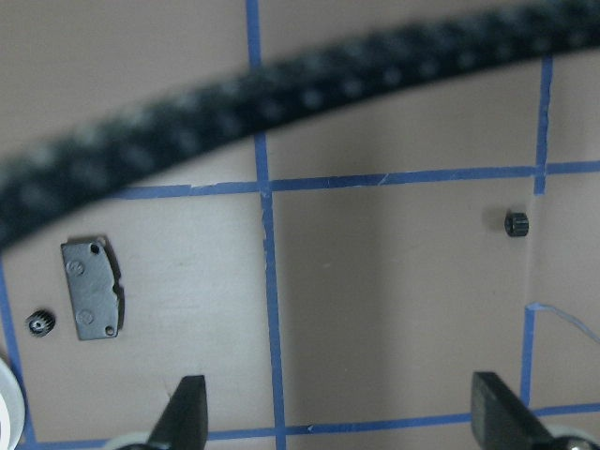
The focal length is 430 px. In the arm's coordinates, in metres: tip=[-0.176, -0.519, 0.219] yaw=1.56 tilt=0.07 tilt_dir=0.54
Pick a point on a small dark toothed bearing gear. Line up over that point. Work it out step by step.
Small dark toothed bearing gear: pixel (40, 322)
Going straight down, the gripper lands at: (308, 245)
Gap right in the image: about -0.240 m
Gap up in the image: about -0.062 m
Image right, in the arm's axes = (cos(yaw), sin(yaw)) = (cos(1.56), sin(1.56)) = (0.011, 1.000)
Image up, in the arm's axes = (-sin(yaw), cos(yaw)) = (-1.000, 0.011)
Move = gap right * image right + gap up * image up = -0.240 * (0.011, 1.000) + (-0.062) * (-1.000, 0.011) = (0.059, -0.241) m
Goal = tip + move = (-0.176, -0.519) + (0.059, -0.241) = (-0.117, -0.760) m
Length of the move = sqrt(0.059^2 + (-0.241)^2) = 0.248 m
Lined up before moving (within 0.02 m)? 0.248 >= 0.02, so no
